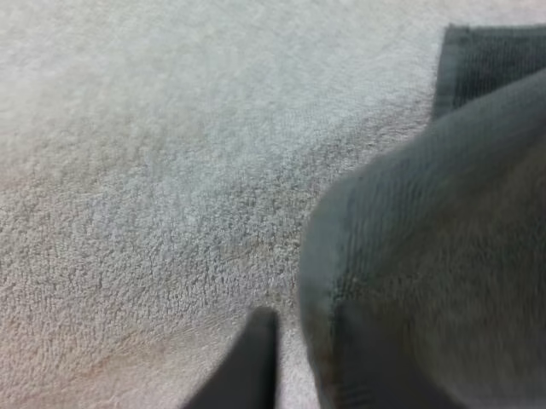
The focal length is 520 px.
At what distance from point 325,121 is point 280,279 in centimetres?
9.5

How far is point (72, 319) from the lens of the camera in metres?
0.279

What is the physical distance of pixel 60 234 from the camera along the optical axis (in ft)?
0.935

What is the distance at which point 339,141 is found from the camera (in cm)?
30.1

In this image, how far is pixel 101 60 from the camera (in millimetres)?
300

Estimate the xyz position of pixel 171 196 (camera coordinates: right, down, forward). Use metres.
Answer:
(-0.063, -0.010, 0.292)

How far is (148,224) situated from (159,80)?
0.084 m

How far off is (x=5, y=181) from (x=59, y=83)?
0.063 metres

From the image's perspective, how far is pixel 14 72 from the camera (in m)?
0.297

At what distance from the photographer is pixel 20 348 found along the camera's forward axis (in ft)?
0.904

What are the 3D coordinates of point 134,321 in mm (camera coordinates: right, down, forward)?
(-81, 58, 281)

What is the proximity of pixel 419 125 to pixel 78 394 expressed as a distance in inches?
9.36

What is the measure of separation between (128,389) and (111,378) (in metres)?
0.011

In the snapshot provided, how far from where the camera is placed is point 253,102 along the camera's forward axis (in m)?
0.301

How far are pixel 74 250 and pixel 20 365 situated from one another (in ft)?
0.213

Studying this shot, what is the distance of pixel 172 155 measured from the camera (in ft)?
0.968

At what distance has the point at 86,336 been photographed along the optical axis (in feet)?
0.912

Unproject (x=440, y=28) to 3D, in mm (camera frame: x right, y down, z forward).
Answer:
(92, -110, 309)
